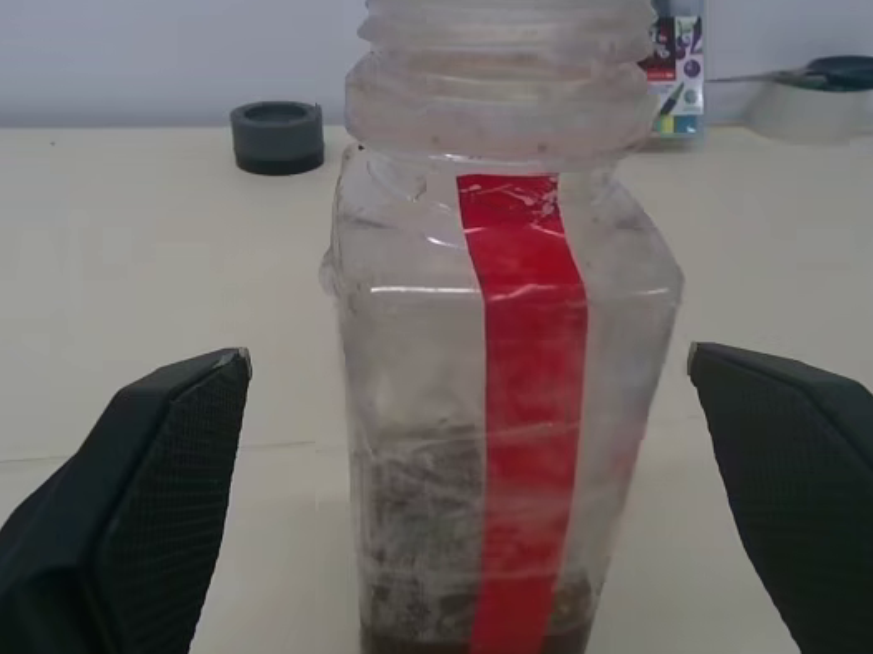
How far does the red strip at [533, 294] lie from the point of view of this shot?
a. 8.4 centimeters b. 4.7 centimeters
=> a
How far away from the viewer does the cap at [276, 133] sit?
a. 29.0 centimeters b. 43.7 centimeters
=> b
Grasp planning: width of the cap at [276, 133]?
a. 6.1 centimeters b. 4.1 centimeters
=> a
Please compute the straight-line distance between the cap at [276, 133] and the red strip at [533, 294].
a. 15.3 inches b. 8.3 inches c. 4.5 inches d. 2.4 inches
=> a
